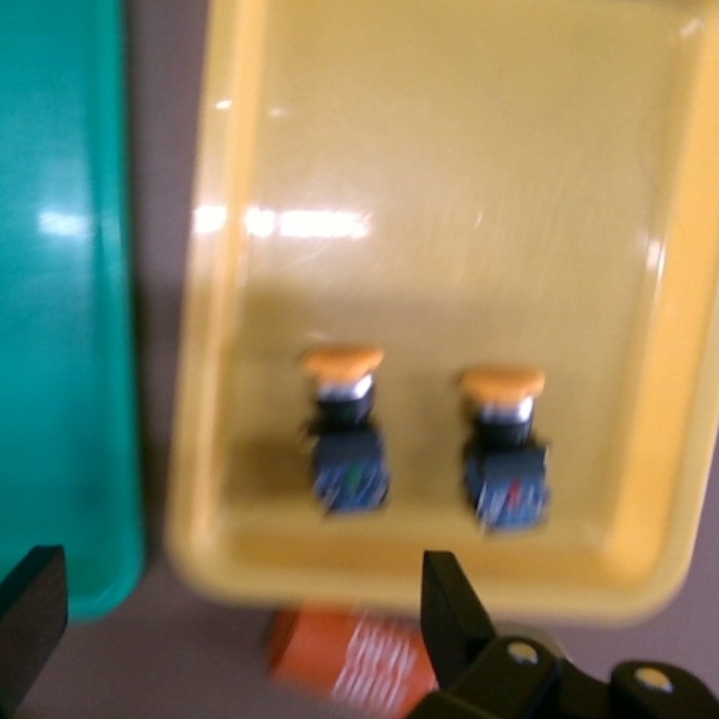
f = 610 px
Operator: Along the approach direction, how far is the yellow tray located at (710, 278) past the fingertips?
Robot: 14.5 centimeters.
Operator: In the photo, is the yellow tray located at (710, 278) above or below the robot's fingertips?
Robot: Above.
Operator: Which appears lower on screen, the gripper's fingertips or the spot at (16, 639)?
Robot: The spot at (16, 639).
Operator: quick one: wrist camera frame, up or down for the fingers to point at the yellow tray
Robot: Up.
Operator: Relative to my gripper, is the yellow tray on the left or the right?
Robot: Right.
